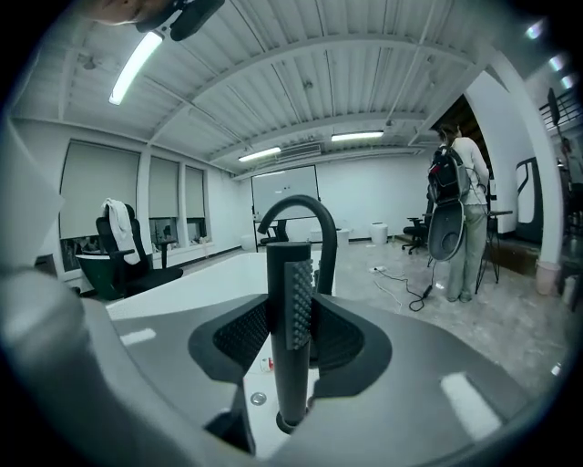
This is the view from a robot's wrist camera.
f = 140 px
distant one of the spot at [342, 216], the spot at [355, 255]:
spot at [342, 216]
depth of the spot at [250, 268] (feet):
3.3
more distant of the spot at [244, 137] / the spot at [286, 105]:
spot at [244, 137]
the spot at [377, 181] depth value (feet):
11.8
estimated 3D distance, the spot at [377, 181] to the spot at [250, 268] (feet):
13.7
